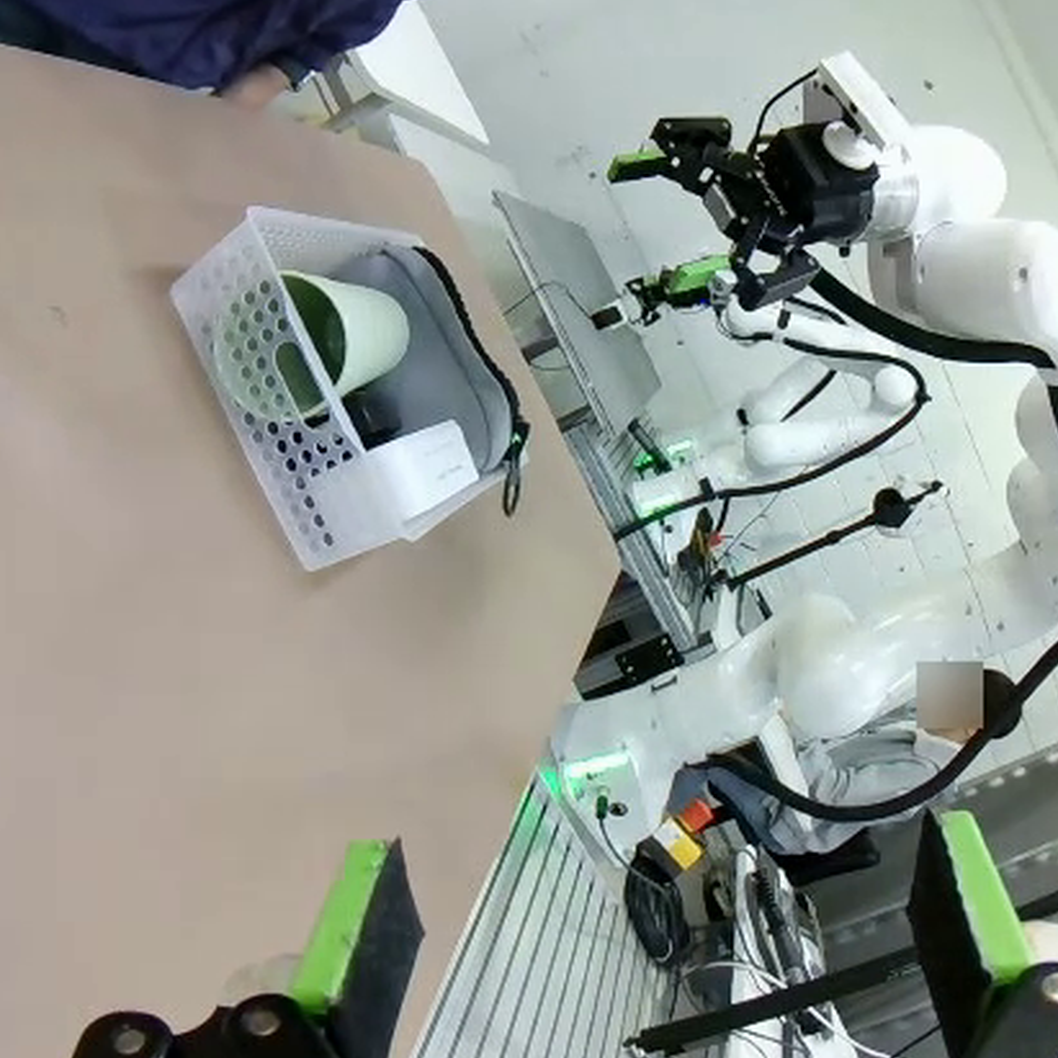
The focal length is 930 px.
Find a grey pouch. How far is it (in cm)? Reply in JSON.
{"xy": [446, 377], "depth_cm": 68.6}
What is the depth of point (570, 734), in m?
1.108
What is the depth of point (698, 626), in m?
2.135
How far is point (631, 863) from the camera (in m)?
1.178
